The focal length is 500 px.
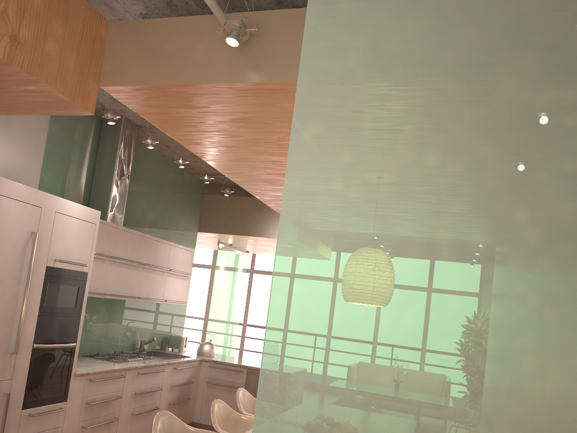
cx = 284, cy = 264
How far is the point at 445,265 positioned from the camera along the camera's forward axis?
46.7 inches

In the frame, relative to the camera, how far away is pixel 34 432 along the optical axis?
12.5 ft

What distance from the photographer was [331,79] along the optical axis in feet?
4.38

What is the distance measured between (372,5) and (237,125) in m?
2.01

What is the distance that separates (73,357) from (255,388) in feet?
8.23

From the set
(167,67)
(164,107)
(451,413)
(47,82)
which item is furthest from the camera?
(164,107)

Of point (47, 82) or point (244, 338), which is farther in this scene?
point (244, 338)

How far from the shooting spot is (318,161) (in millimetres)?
1318

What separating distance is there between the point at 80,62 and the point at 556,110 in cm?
250

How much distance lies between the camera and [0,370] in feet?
11.4

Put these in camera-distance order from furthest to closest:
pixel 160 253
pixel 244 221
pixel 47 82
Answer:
pixel 244 221 > pixel 160 253 > pixel 47 82

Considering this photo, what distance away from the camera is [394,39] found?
130 cm

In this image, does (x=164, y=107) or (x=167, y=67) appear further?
(x=164, y=107)

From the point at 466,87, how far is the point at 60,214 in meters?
3.42

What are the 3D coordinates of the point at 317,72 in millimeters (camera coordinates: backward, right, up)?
(-1349, 89, 522)

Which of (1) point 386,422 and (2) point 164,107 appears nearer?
(1) point 386,422

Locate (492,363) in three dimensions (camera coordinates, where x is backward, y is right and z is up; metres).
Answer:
(-1.13, 0.47, -0.22)

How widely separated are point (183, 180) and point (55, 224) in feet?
10.5

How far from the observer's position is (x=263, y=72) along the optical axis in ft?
8.49

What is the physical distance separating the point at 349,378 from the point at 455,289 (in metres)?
0.33

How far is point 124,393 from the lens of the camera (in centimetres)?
485

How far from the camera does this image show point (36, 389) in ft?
12.4

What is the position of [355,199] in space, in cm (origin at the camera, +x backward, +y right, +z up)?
(-127, 18, 17)
